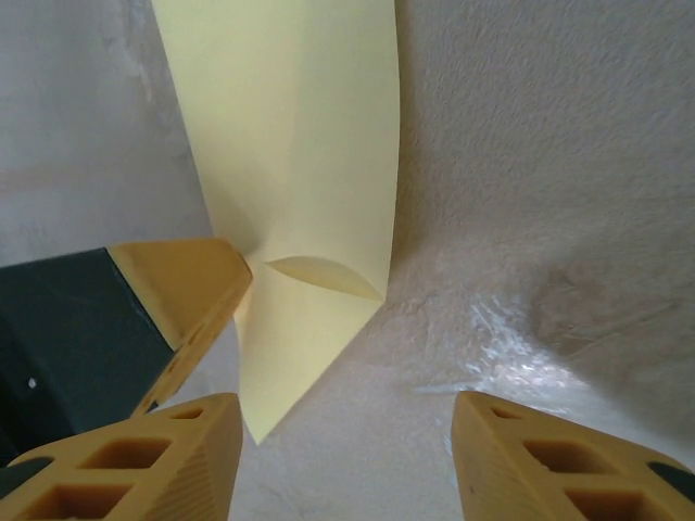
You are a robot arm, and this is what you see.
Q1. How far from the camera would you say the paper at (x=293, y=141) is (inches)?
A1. 5.2 inches.

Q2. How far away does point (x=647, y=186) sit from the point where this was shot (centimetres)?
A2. 7.7 centimetres.

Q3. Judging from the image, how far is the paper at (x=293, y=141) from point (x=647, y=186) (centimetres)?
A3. 9.3 centimetres.

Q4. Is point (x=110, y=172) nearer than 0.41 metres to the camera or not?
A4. Yes.

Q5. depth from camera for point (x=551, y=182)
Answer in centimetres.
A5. 8.7 centimetres.

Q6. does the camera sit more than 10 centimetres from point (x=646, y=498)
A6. No.

